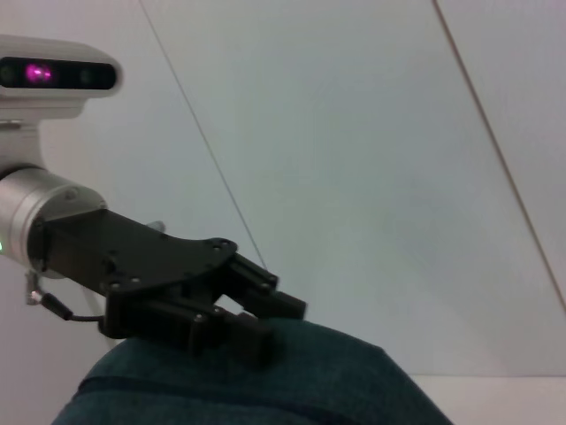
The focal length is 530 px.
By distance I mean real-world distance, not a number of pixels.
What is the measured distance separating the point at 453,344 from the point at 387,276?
8.9 centimetres

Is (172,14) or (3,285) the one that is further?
(3,285)

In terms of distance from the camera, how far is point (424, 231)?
489 mm

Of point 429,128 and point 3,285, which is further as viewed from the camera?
point 3,285

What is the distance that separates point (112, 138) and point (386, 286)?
1.724 feet

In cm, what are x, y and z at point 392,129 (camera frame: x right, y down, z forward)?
(9.0, -7.4, 47.1)

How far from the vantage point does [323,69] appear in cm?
49.8

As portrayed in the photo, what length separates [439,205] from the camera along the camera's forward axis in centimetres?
46.7

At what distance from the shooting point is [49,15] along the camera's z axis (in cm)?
84.0

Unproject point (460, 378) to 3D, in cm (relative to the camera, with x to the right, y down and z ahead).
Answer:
(16.6, 16.0, 52.5)

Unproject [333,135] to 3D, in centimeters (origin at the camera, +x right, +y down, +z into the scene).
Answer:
(4.4, -7.7, 52.1)

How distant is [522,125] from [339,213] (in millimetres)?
213

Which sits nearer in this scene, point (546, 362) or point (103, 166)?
point (546, 362)

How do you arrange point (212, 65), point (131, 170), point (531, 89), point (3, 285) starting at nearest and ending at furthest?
point (531, 89) < point (212, 65) < point (131, 170) < point (3, 285)

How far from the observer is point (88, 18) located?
2.484ft

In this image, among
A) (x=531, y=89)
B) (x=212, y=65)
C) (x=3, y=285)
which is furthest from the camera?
(x=3, y=285)

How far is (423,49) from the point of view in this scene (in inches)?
16.55

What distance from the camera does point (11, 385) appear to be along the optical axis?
1.172 m

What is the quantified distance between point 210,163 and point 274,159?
12.8cm

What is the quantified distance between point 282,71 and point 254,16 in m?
0.060

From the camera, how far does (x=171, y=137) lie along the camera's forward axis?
2.412ft

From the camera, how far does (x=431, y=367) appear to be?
551mm

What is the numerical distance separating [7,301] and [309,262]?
0.849 metres
